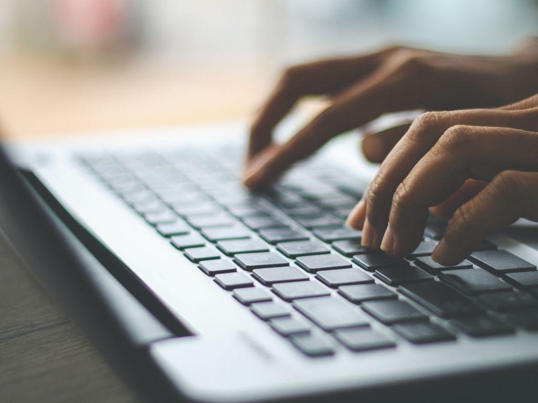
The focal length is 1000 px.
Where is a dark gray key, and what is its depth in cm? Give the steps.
Pixel: (440, 298)
Edge pixels: (400, 287), (479, 310)
Size in pixels = √((479 - 400)² + (310 - 287)²) = 82 px
Actual size ≈ 2.8 cm
Distance from the camera = focal length · actual size / size in pixels = 1000 · 2.8 / 82 = 34.1 cm
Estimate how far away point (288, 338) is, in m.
0.312
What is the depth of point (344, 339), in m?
0.308
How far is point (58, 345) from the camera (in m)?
0.340
